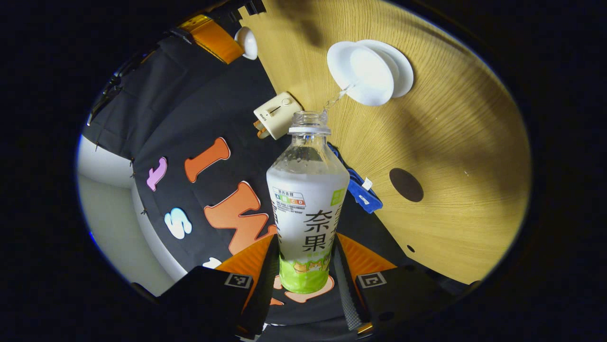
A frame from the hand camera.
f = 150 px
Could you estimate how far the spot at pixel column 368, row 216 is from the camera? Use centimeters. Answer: 58cm.
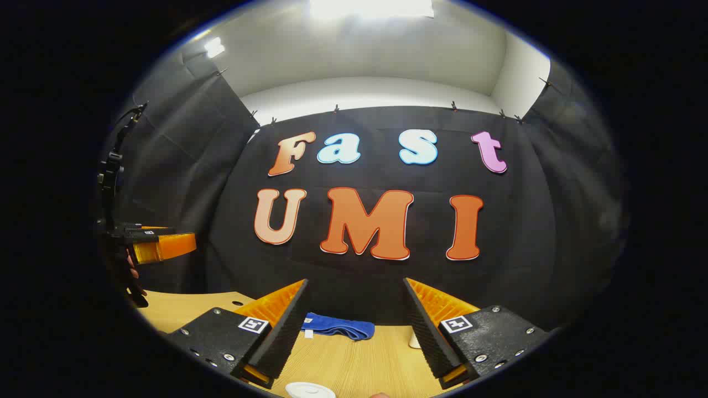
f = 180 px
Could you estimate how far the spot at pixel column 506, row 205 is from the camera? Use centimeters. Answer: 55cm.
